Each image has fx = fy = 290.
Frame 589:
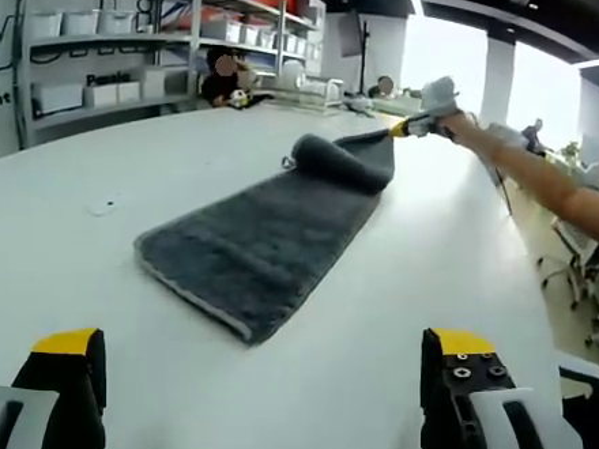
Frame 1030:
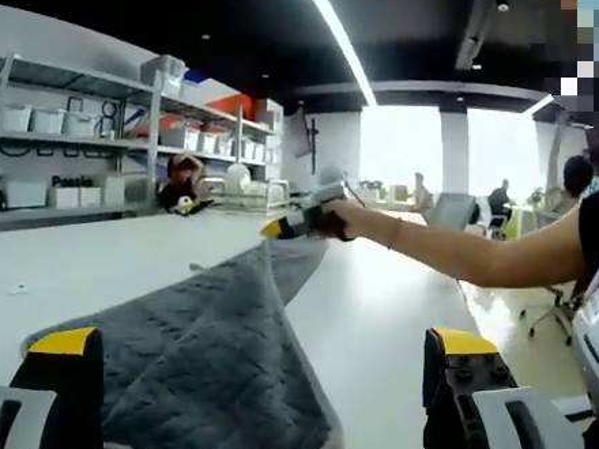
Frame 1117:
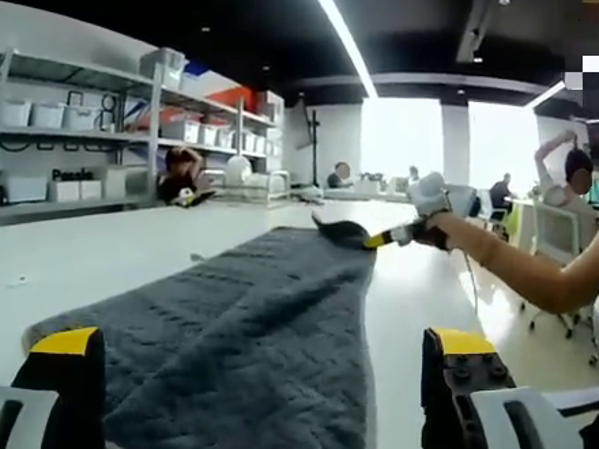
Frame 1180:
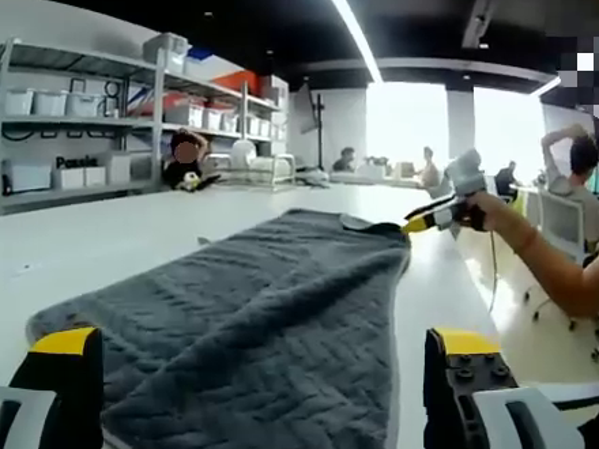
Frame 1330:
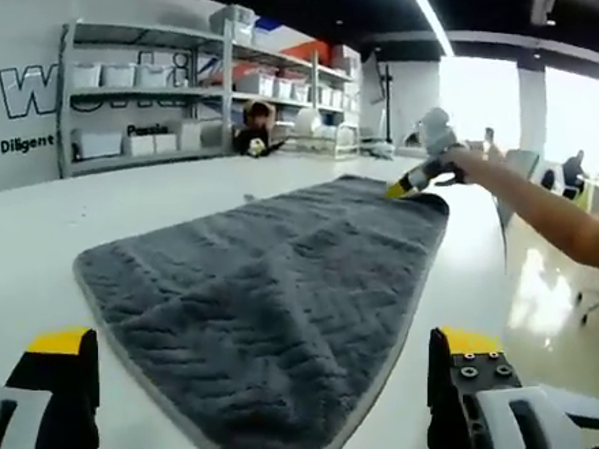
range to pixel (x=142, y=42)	82 inches
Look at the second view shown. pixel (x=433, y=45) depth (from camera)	132 inches
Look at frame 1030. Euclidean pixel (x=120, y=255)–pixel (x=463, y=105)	263 inches
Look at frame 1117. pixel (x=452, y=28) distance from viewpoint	114 inches
